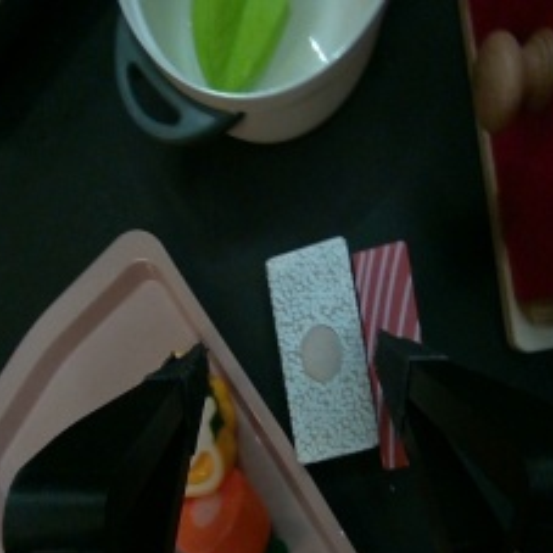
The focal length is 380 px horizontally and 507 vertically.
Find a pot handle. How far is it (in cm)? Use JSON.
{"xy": [169, 115], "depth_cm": 15.6}
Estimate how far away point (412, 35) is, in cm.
18.0
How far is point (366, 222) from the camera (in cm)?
17.7
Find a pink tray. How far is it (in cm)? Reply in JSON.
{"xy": [130, 308], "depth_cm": 19.2}
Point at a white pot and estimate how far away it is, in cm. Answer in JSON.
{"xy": [325, 47], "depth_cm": 18.5}
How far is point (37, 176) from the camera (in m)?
0.206
